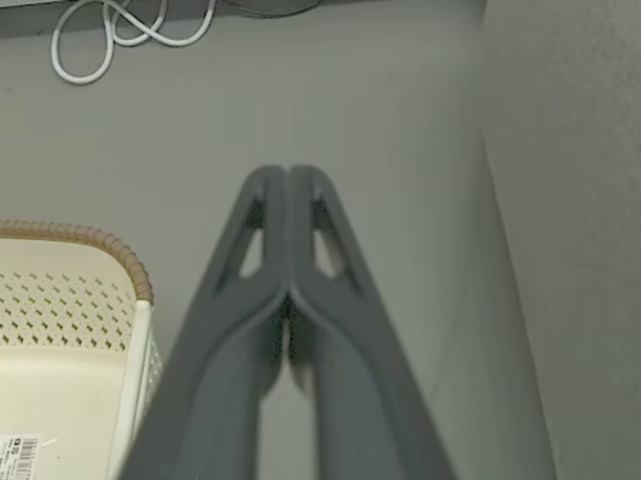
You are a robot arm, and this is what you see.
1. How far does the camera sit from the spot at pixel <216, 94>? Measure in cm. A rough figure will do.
About 74 cm
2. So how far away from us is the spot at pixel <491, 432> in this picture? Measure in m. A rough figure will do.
About 0.52 m
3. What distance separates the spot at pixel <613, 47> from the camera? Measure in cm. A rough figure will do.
About 30 cm
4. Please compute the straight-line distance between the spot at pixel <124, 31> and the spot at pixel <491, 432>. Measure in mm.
About 598 mm
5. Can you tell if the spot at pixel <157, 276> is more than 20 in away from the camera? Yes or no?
Yes
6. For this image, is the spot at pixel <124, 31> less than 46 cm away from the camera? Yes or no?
No
